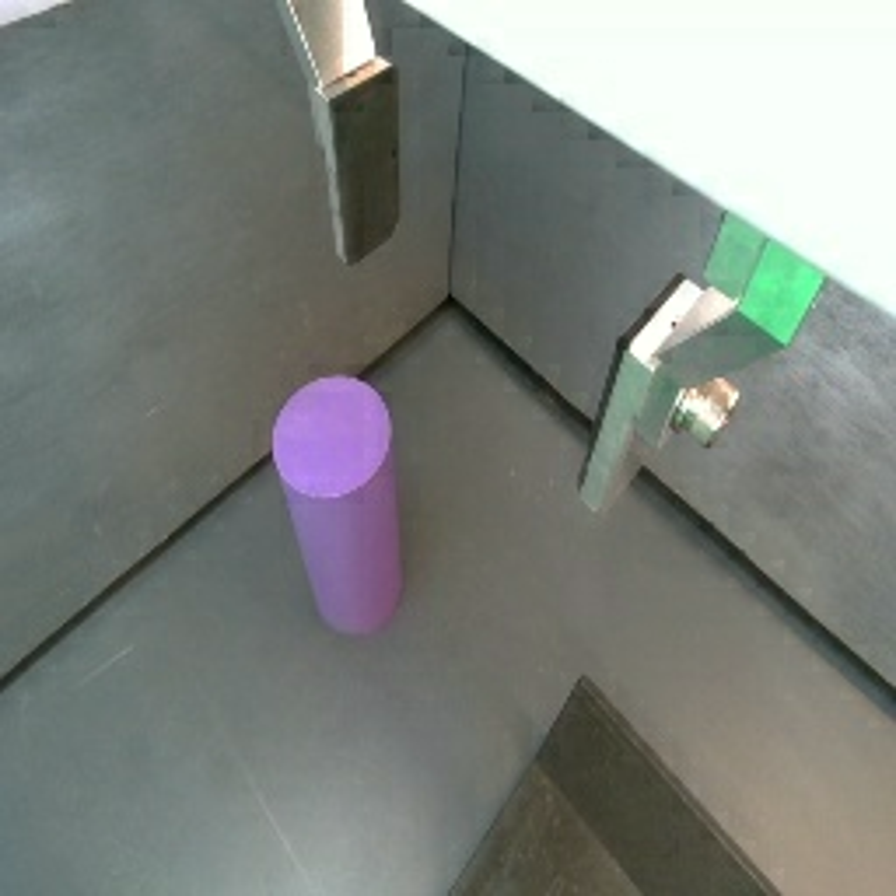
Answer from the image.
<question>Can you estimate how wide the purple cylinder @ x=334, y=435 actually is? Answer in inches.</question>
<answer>1.7 inches</answer>
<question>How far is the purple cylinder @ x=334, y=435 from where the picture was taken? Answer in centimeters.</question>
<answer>23.0 centimeters</answer>
